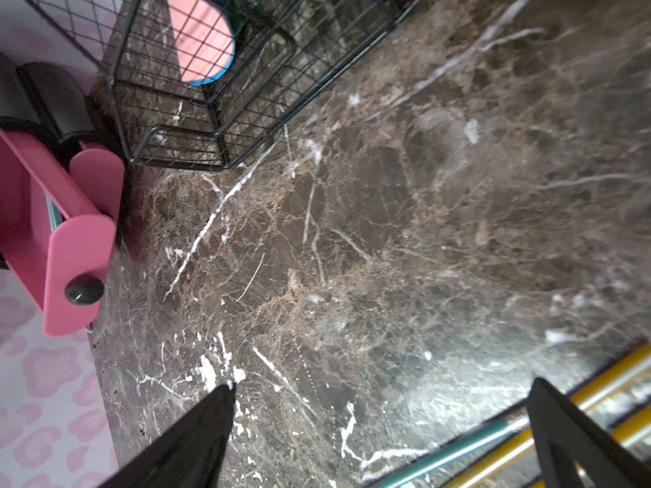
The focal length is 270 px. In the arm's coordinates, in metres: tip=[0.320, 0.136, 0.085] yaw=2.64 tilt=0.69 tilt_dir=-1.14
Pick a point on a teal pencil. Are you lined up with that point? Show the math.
Teal pencil: pixel (455, 447)
Going straight down, the gripper lands at: (447, 331)
Offset right in the image ≈ 0.006 m
Offset up in the image ≈ -0.064 m
Image right, in the arm's axes = (cos(yaw), sin(yaw)) = (cos(2.64), sin(2.64)) = (-0.877, 0.481)
Image up, in the arm's axes = (-sin(yaw), cos(yaw)) = (-0.481, -0.877)
Move = offset right · image right + offset up · image up = 0.006 · (-0.877, 0.481) + (-0.064) · (-0.481, -0.877) = (0.026, 0.059) m
Target = tip + move = (0.320, 0.136) + (0.026, 0.059) = (0.346, 0.195) m
Distance to move = √(0.026² + 0.059²) = 0.064 m
Lined up (within 0.02 m)? 0.064 ≥ 0.02, so no
